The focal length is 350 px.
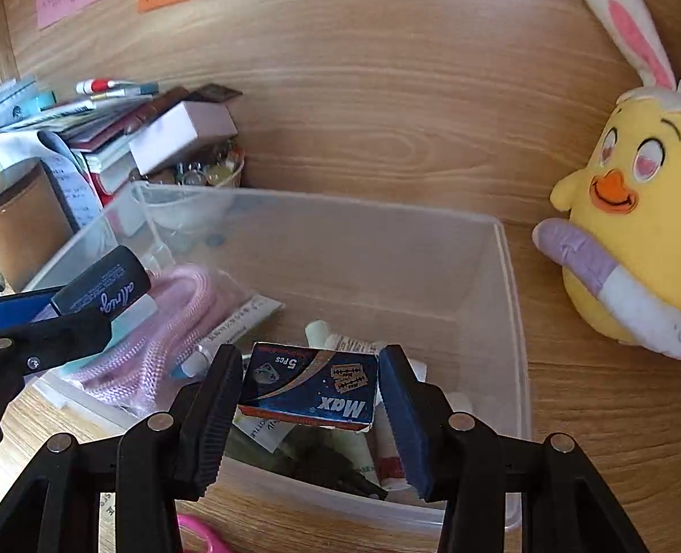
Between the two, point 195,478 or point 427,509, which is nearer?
point 195,478

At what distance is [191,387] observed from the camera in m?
0.091

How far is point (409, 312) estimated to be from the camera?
238 millimetres

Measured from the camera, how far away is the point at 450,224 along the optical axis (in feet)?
0.641

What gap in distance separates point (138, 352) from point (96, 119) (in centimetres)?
20.7

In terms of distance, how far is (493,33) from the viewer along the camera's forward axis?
8.09 inches

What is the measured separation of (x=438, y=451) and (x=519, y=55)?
0.916 feet

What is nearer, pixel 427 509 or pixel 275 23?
pixel 427 509

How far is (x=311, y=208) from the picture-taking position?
21.0 cm

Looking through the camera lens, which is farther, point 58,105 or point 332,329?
point 58,105

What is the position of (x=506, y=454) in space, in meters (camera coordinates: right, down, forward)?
(0.042, 0.044, 0.073)

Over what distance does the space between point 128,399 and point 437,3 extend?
329 millimetres

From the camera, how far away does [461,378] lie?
196 mm

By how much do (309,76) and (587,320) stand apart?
0.288m

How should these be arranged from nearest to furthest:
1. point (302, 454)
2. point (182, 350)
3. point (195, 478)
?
point (195, 478) < point (302, 454) < point (182, 350)

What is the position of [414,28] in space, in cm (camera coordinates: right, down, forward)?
(6.2, -18.9, 21.9)

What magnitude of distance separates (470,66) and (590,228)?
15.2cm

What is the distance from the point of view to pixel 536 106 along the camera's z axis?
0.769 feet

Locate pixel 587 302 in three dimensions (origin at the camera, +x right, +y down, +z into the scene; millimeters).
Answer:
(165, 18, 192)

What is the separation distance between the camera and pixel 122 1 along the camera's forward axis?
22.0 cm

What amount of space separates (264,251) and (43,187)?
206mm

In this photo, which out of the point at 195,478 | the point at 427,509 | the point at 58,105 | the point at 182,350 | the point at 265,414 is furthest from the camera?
the point at 58,105

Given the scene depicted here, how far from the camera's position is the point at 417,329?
22.7 centimetres
